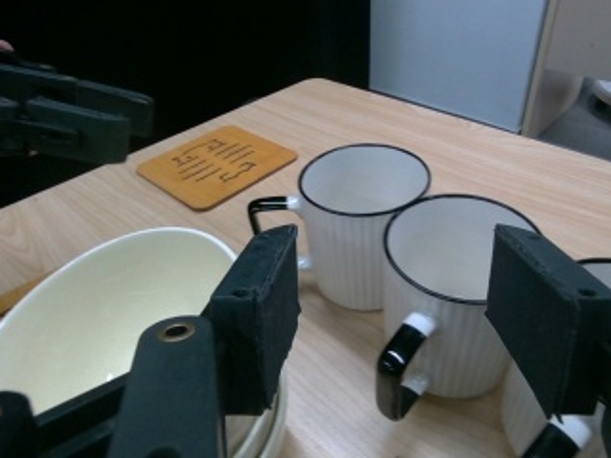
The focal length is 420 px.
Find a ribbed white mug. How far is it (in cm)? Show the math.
Location: (438, 239)
Endpoints: (450, 395), (462, 195)
Size in pixels = √((462 − 450)² + (395 − 195)²) = 200 px
True size ≈ 11.9 cm
Depth = focal length × true size / size in pixels = 420 × 11.9 / 200 = 25.0 cm
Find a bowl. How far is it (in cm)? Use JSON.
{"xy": [58, 348], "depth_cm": 19.6}
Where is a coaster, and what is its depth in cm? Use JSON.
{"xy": [207, 168], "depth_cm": 47.2}
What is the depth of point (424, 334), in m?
0.20
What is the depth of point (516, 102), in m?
1.55
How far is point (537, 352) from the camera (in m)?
0.08
